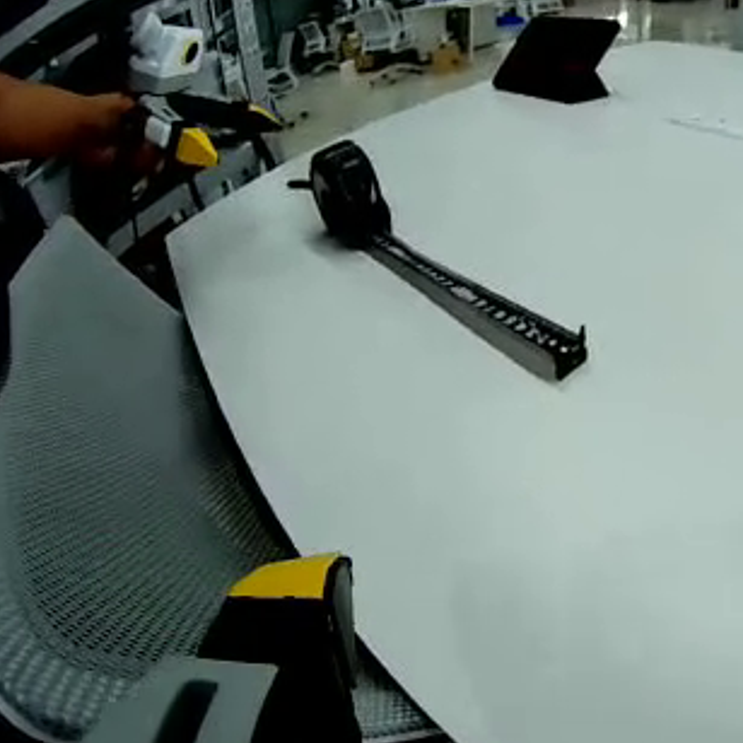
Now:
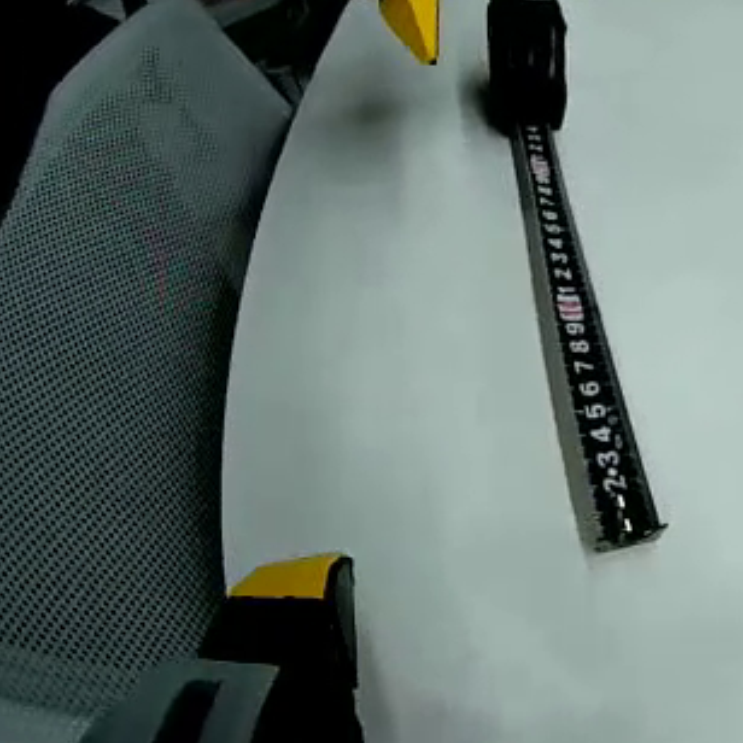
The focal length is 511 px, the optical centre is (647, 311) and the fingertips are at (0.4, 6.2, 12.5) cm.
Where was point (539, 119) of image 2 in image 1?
[376, 230]
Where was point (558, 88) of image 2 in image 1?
[381, 206]
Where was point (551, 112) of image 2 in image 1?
[382, 224]
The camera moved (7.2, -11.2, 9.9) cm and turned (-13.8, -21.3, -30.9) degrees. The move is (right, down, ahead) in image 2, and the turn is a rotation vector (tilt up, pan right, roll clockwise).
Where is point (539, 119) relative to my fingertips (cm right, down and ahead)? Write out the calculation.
In image 1: (376, 230)
Lens distortion: too large to triangulate
Estimated depth ≈ 29.3 cm
Right of the camera ≈ -6.7 cm
Down from the camera ≈ -11.8 cm
Offset = (right, down, depth) - fingertips = (-6.7, -11.8, 29.3) - (0.4, 6.2, 12.5) = (-7.1, -18.0, 16.8) cm
Would closing now pinch that exact spot? no
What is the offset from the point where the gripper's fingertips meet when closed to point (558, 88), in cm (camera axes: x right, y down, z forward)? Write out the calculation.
In image 1: (381, 206)
Lens distortion: too large to triangulate
Estimated depth ≈ 28.7 cm
Right of the camera ≈ -5.4 cm
Down from the camera ≈ -13.6 cm
Offset = (right, down, depth) - fingertips = (-5.4, -13.6, 28.7) - (0.4, 6.2, 12.5) = (-5.8, -19.8, 16.2) cm
Would closing now pinch that exact spot? no
